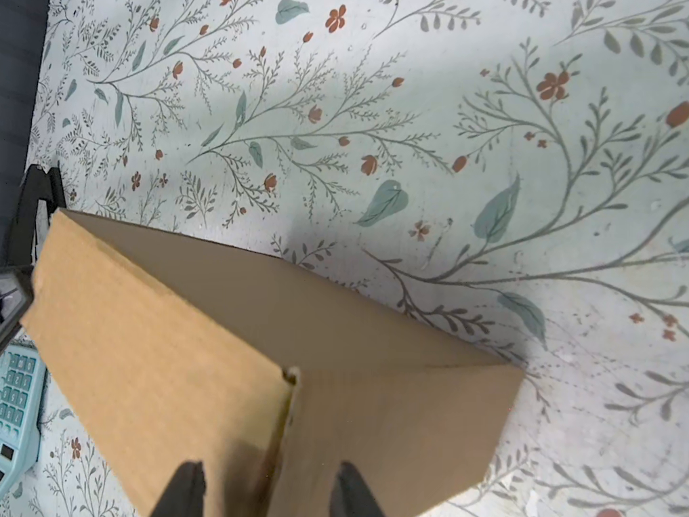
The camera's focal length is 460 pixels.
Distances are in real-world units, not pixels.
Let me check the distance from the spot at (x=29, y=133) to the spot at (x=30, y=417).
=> approx. 14 inches
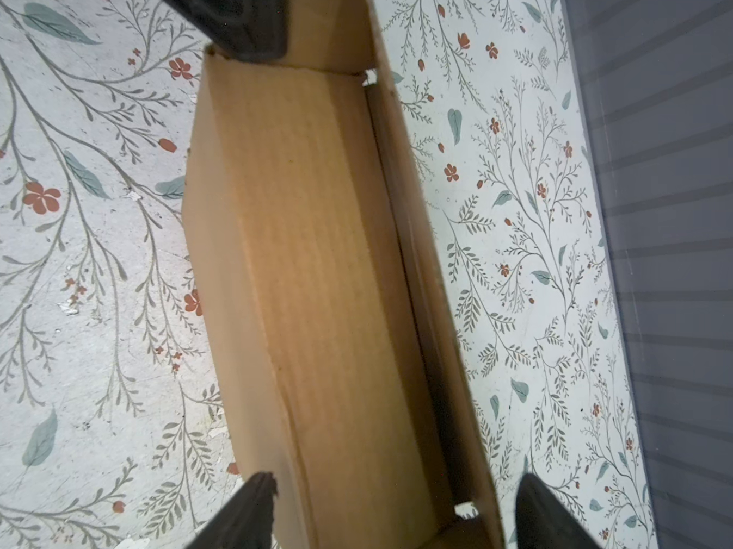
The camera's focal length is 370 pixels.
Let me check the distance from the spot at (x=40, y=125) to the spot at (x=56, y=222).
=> approx. 2 inches
